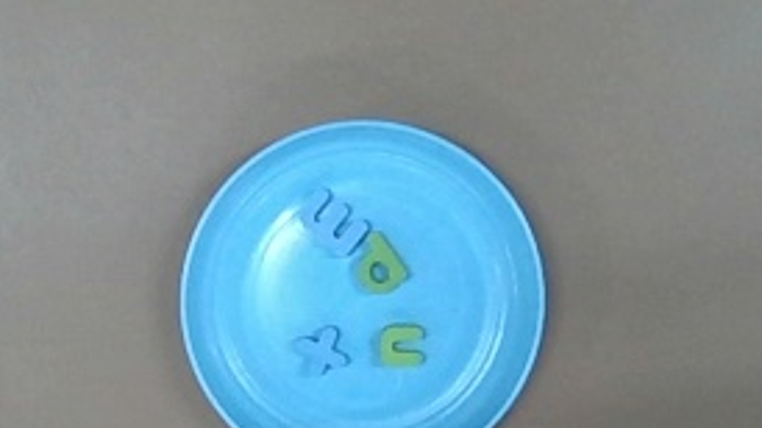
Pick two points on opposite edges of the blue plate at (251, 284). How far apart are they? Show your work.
True size ≈ 20.1 cm
Edges: (199, 383), (527, 219)
Apparent size = √((527 - 199)² + (383 - 219)²) = 367 px
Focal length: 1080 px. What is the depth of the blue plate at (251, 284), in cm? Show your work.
Distance from the camera = focal length · true size / apparent size = 1080 · 20.1 / 367 = 59.1 cm
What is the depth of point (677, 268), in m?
0.609
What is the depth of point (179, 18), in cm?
59.5
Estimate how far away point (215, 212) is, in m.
0.589
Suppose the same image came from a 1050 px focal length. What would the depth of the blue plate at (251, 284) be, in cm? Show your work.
Distance from the camera = focal length · true size / apparent size = 1050 · 20.1 / 367 = 57.5 cm
